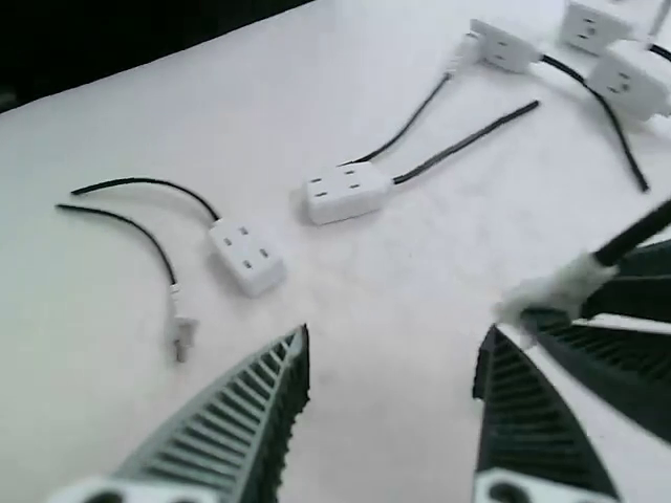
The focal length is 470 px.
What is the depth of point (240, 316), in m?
0.28
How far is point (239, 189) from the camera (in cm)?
33.3
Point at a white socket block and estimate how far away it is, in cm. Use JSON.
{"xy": [592, 25], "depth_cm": 34.6}
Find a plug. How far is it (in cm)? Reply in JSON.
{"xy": [348, 191], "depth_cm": 29.5}
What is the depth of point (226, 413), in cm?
9.4
